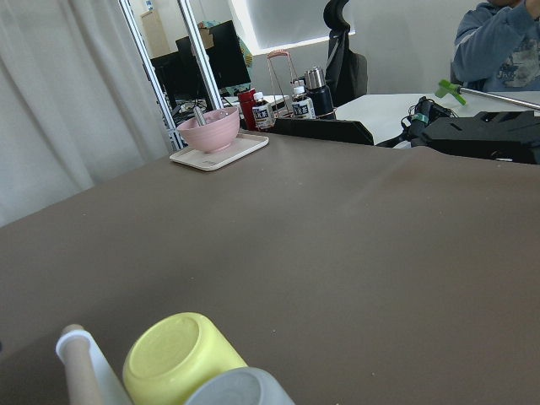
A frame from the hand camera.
Question: Work out how far point x=56, y=317 is from the camera's viewpoint. I need it in centimetres.
Answer: 59.7

Question: So how far is point x=179, y=310 from point x=130, y=219? I need it in centimetres.
Answer: 42.1

Question: Which is closer to where the photo was taken from, point x=130, y=219 or point x=305, y=139?
Answer: point x=130, y=219

